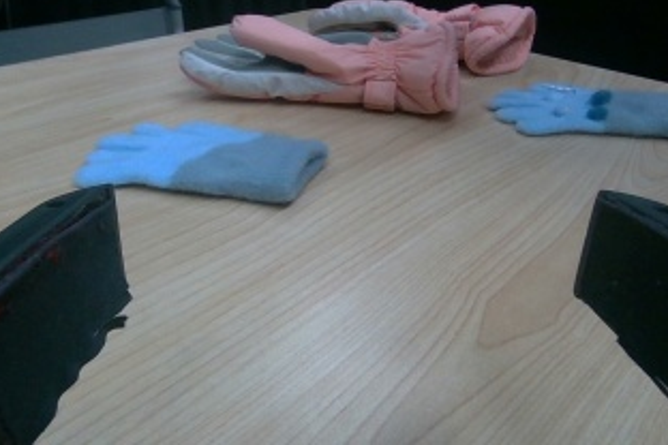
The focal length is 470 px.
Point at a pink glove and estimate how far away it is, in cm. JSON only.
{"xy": [270, 63], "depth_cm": 34.6}
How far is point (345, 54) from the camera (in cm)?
32.7
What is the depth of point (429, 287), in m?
0.188
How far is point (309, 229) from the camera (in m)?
0.219
